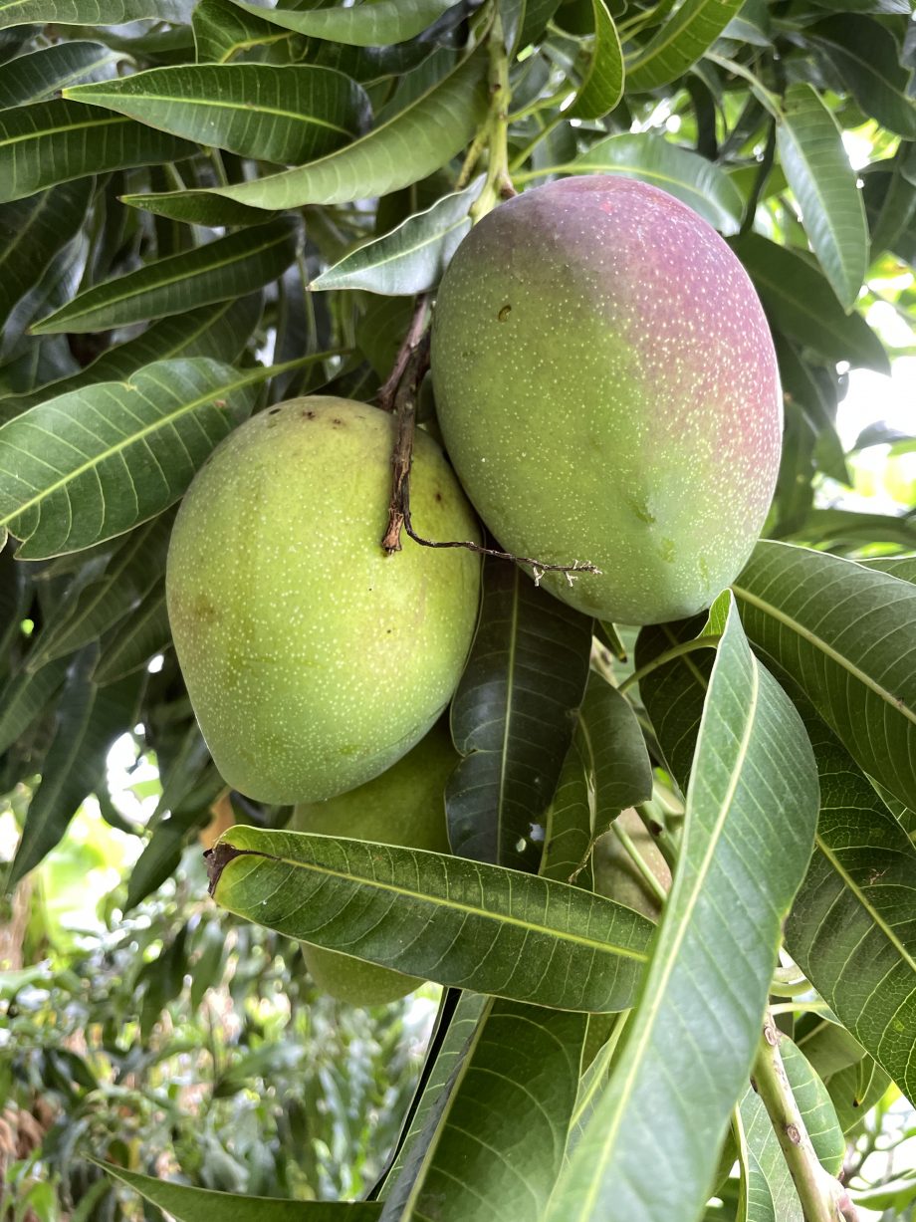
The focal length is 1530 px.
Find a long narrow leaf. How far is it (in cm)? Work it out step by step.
Position in the image: (437, 915)
Endpoints: (214, 864), (642, 963)
Span in pixels = sqrt((642 - 214)^2 + (963 - 864)^2) = 439 px
Physical span ≈ 10.8 cm
Distance from the camera = focal length * physical span / span in pixels = 1530 * 10.8 / 439 = 37.6 cm
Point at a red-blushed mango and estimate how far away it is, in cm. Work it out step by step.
Position in the image: (608, 394)
Endpoints: (546, 186), (678, 614)
Span in pixels = sqrt((678 - 546)^2 + (614 - 186)^2) = 448 px
Physical span ≈ 12.2 cm
Distance from the camera = focal length * physical span / span in pixels = 1530 * 12.2 / 448 = 41.7 cm
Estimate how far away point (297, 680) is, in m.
0.410
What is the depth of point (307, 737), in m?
0.417
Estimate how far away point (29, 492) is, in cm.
43.8
